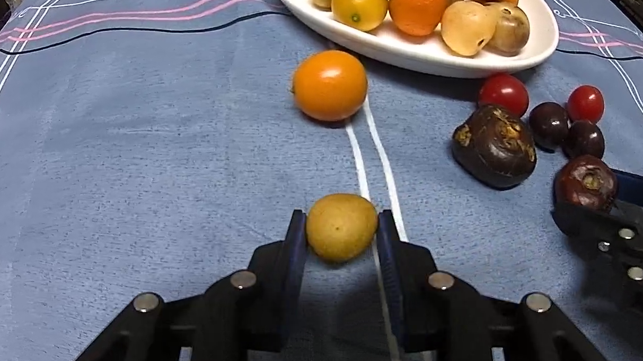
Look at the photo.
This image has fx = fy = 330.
direction to move the white plate at x=542, y=33 to reach the loose orange at x=330, y=86, left or right: left
If the robot picked up the small yellow fruit at x=341, y=234, it would carry it to the dark maroon fruit at x=585, y=181 by moving it to the right in the frame.
Pushing the white plate at x=542, y=33 to the small yellow fruit at x=341, y=234 moves it, in depth from the camera, closer
Relative to the white plate at x=542, y=33, the dark maroon fruit at x=585, y=181 in camera depth is closer.
For the dark maroon fruit at x=585, y=181 versus the loose orange at x=330, y=86 in the camera frame, the vertical direction is down.
Vertical direction of the small yellow fruit at x=341, y=234 from the white plate at x=542, y=33 in the frame: down
